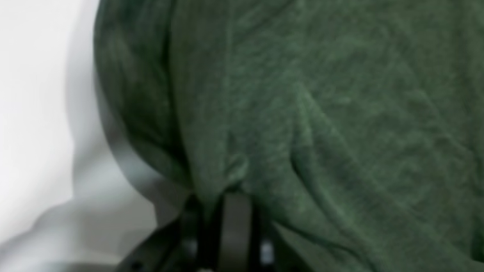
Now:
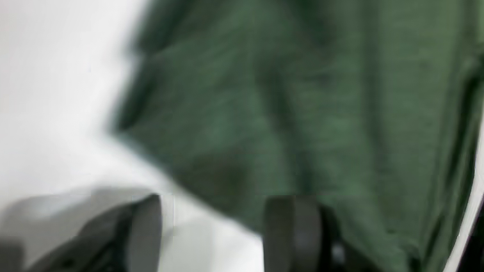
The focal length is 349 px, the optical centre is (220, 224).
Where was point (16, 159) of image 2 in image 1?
[40, 37]
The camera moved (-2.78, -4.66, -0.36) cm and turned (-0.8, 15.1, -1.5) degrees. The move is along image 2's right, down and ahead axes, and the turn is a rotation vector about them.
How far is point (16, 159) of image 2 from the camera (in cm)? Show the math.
In image 1: (40, 37)
Lens distortion: small
Corrected for the turn = (40, 37) rotated by (0.8, -15.1, 1.5) degrees = (-94, -15)
Shift in y = -15 - 159 = -174 px
Pixels from centre = -15 - 224 = -239 px
Depth = (focal length · move down - pixels from centre · move ahead) / shift = (349 · (-4.66) - (-239) · (-0.36)) / (-174) = (-1626.34 - 86.04) / (-174) = -1712.38 / (-174) = 9.8 cm
